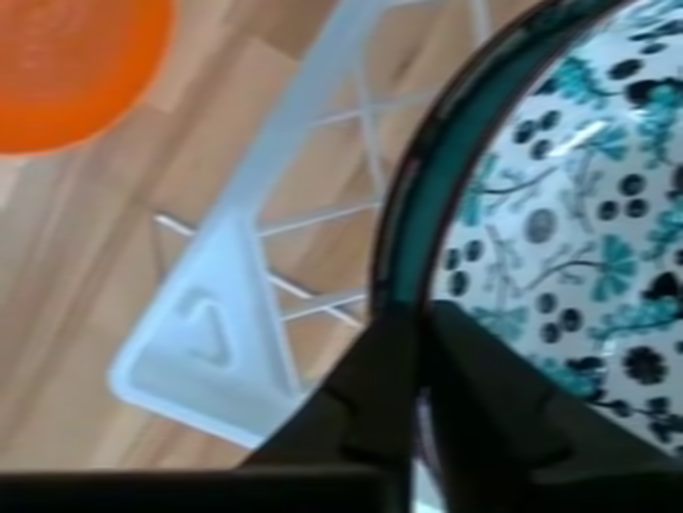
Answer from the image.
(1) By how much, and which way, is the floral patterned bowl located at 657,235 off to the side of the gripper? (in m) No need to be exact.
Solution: 0.07 to the right
